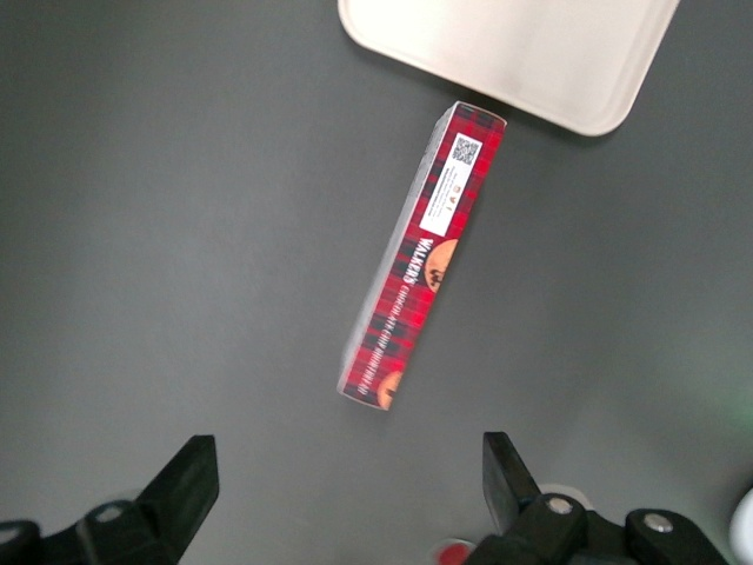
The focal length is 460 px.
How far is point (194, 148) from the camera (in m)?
0.393
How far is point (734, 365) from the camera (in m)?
0.459
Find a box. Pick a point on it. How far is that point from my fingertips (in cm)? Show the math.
Where the fingertips would meet: at (346, 434), depth ≈ 16.3 cm
Box: at (466, 135), depth ≈ 32.3 cm
Forward = object depth − fingertip depth = 32.3 − 16.3 = 16.0 cm
Right of the fingertips ≈ 7.3 cm
Down from the fingertips ≈ -16.1 cm
Straight-line distance = √(forward² + right² + down²) = √(16.0² + 7.3² + (-16.1)²) = 23.8 cm
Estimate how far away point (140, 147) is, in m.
0.391
